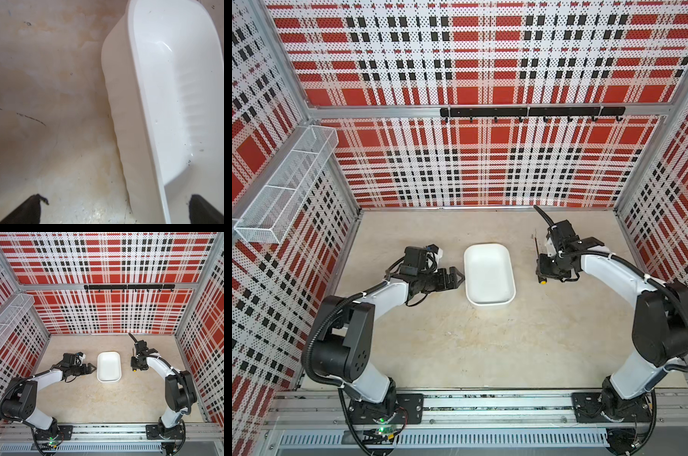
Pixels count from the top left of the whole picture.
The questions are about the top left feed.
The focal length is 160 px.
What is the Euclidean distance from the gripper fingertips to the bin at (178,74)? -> 0.204 m
